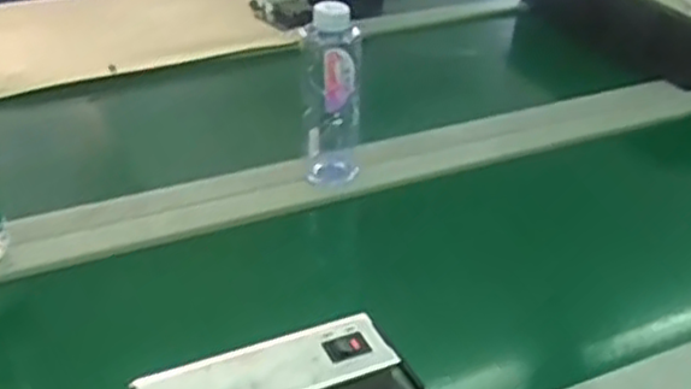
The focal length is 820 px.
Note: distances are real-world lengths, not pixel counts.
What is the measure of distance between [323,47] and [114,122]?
0.398 metres

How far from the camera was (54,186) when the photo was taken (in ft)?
3.415

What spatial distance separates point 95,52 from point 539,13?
2.205 ft

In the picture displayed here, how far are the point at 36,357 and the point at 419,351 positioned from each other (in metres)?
0.912

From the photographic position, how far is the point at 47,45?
112.2 cm

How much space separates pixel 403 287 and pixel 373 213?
168 millimetres

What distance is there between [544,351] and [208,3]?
0.905 metres

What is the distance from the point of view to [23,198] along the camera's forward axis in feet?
3.369

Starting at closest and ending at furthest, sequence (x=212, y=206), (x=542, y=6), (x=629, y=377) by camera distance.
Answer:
(x=629, y=377) < (x=212, y=206) < (x=542, y=6)

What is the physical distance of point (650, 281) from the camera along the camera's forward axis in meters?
1.439

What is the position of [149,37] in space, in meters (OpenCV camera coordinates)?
(-0.282, -0.225, 1.173)

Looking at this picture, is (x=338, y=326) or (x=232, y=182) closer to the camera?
(x=338, y=326)

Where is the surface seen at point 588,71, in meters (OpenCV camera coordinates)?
(0.372, -0.189, 1.272)

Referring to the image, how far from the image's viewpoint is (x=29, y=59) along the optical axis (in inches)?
43.01

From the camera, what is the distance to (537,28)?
4.259 feet

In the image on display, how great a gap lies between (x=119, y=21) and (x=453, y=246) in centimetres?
71.1

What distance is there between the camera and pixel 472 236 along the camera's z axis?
4.911ft

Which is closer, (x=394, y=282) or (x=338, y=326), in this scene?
(x=338, y=326)

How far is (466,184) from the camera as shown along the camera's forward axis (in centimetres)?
144.8

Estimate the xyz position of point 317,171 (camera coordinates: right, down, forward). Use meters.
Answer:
(-0.029, -0.024, 0.849)

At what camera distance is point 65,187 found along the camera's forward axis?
104.6 cm

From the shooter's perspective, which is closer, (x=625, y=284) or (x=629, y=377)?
(x=629, y=377)

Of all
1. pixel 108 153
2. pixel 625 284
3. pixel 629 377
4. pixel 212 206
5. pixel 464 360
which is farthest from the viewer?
pixel 464 360
